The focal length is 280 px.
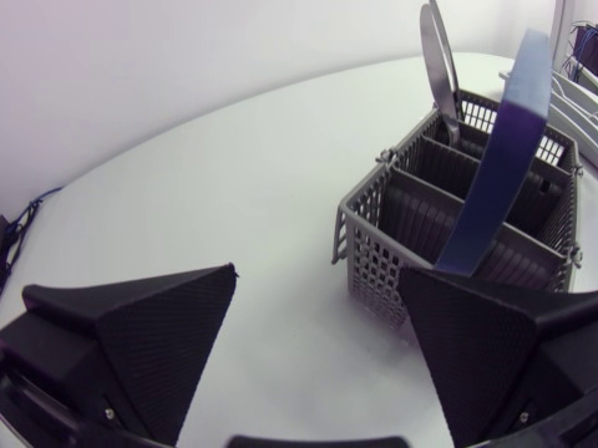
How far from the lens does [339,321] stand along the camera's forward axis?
236mm

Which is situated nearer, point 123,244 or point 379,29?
point 123,244

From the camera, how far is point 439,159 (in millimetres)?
207

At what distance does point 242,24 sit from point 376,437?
0.622 m

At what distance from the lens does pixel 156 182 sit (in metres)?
0.400

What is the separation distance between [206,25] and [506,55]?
1.112m

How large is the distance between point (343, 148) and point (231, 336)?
283 mm

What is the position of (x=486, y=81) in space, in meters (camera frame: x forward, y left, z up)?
(0.498, -0.443, 0.333)

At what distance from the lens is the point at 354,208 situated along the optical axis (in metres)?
0.174

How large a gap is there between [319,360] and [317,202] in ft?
0.585

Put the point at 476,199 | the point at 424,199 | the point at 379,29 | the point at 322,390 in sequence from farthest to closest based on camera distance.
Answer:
1. the point at 379,29
2. the point at 322,390
3. the point at 424,199
4. the point at 476,199

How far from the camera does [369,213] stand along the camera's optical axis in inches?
7.52

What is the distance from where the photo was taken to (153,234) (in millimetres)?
332

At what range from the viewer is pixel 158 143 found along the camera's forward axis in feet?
1.558

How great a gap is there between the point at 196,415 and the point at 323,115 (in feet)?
1.484

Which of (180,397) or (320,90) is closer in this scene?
(180,397)

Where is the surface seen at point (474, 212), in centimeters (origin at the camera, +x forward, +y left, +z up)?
(9.6, -6.8, 0.4)

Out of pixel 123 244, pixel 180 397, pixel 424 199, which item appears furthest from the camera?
pixel 123 244

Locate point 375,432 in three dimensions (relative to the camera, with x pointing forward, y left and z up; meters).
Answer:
(0.170, -0.056, -0.165)

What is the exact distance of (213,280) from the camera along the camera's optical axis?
0.291ft

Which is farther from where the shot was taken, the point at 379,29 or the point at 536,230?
the point at 379,29

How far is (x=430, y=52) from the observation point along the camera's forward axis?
19.8cm

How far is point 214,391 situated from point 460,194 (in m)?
0.270
